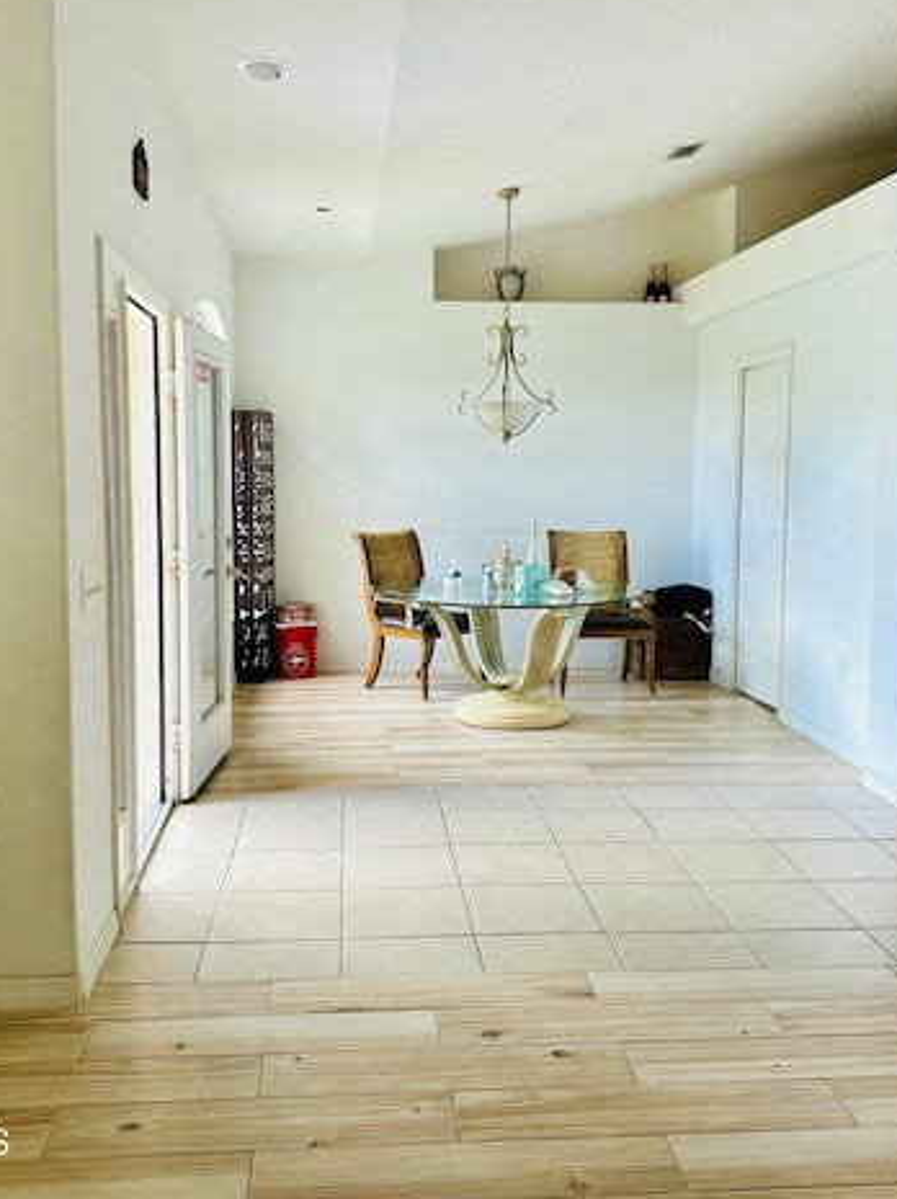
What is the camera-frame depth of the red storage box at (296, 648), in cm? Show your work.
Edge pixels: (296, 623), (296, 679)
Physical size parallel to the image plane ≈ 37.3 cm
Size in the image = 679 - 623 = 56 px
Focal length ≈ 1060 px
Depth = focal length × physical size / size in the image = 1060 × 37.3 / 56 = 706.0 cm
